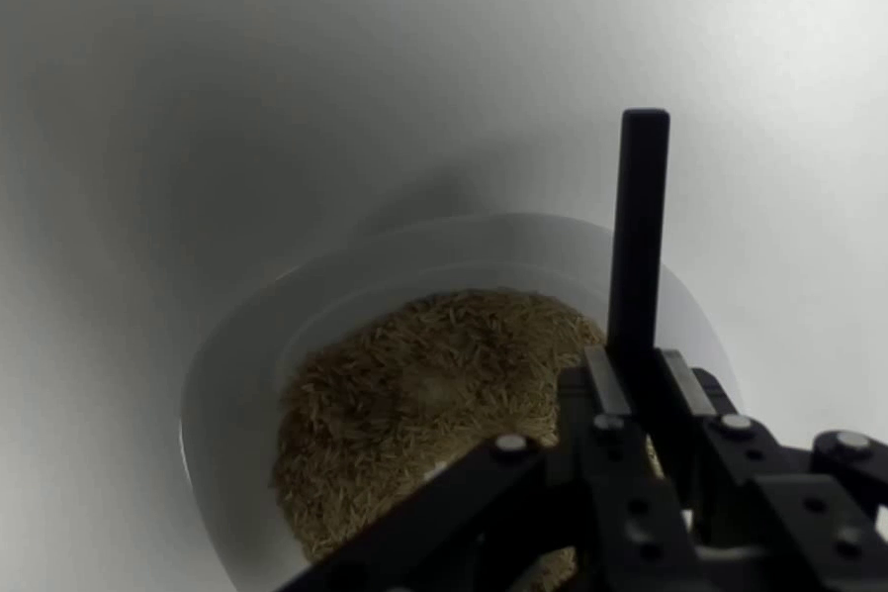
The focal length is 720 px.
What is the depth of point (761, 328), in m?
0.29
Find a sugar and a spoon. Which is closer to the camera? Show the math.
Sugar: at (445, 378), depth ≈ 29.8 cm
Spoon: at (641, 220), depth ≈ 16.0 cm
Depths: 16.0 < 29.8
Closer: spoon
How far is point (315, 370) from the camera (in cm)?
29.0
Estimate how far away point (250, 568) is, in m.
0.31
